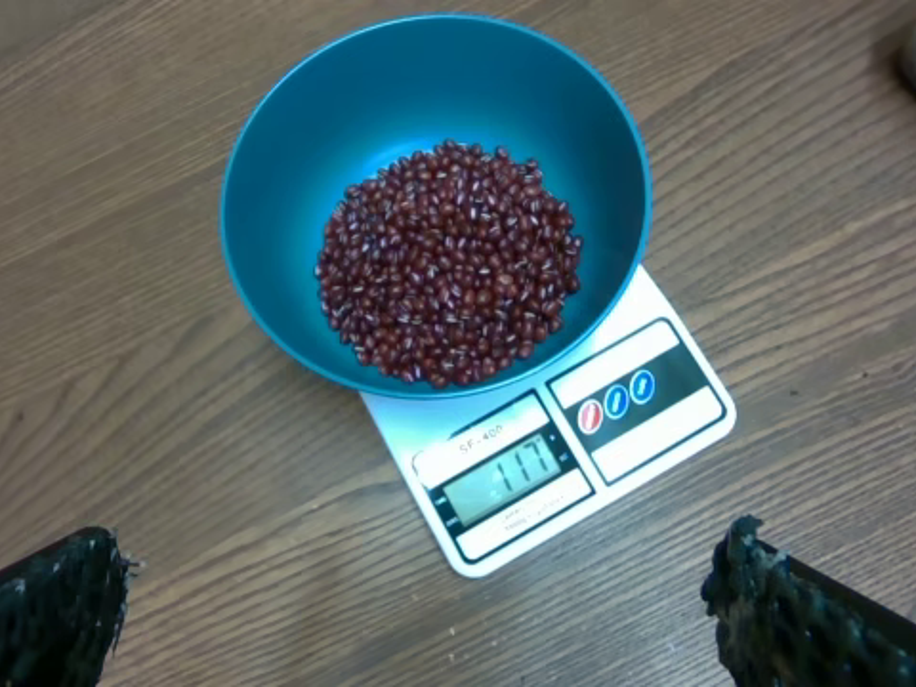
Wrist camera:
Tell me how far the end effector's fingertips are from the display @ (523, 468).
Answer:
Estimated at 8 inches.
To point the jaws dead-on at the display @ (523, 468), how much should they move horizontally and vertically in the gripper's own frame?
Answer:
The gripper should go 2 inches right and 4 inches down.
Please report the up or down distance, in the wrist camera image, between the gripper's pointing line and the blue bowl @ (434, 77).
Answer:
Go 2 inches up.
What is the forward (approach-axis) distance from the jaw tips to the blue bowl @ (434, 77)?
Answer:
Looks like 10 inches.
